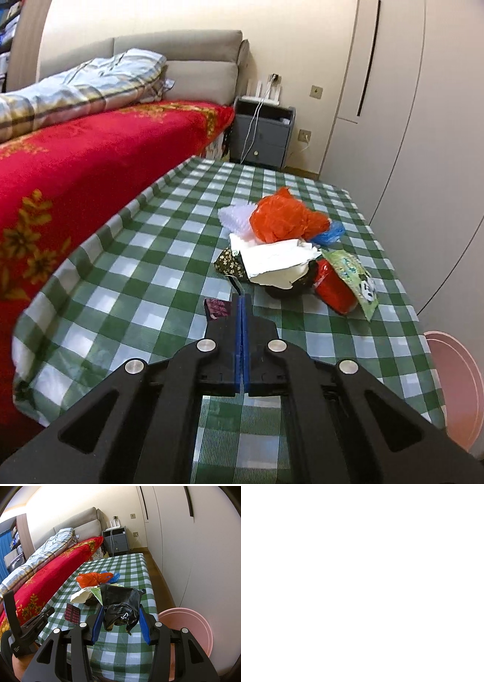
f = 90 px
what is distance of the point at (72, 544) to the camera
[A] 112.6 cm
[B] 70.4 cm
A
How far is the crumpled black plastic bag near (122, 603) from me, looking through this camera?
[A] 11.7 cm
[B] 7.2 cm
A
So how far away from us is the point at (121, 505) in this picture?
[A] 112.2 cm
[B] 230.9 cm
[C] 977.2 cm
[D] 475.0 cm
A
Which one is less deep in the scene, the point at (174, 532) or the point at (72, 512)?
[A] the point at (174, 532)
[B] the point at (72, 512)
A
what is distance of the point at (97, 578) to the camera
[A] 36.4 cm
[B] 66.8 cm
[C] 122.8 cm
A
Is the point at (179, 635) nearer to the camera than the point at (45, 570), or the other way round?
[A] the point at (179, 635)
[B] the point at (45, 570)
A
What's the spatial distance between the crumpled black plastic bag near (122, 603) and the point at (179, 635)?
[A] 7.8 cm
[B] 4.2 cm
A
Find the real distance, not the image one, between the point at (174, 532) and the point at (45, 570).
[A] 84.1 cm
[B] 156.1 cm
A
